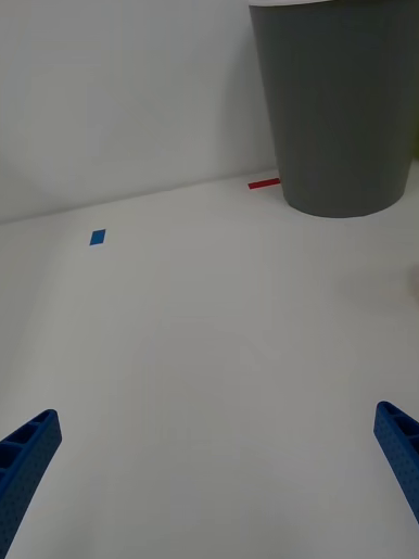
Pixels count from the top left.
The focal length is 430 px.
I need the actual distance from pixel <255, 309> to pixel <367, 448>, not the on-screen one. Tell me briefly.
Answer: approx 0.172 m
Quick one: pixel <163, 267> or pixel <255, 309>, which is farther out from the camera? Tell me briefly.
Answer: Pixel <163, 267> is the farther one.
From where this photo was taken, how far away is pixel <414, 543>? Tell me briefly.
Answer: It's 0.224 m away.
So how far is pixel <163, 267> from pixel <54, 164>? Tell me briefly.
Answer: That's roughly 0.261 m.
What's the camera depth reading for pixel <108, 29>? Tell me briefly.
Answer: The depth is 0.530 m.
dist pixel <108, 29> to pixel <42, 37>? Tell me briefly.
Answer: It's about 0.079 m.
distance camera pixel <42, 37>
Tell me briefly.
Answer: Around 0.531 m.
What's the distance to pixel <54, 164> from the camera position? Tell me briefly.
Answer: Around 0.627 m.
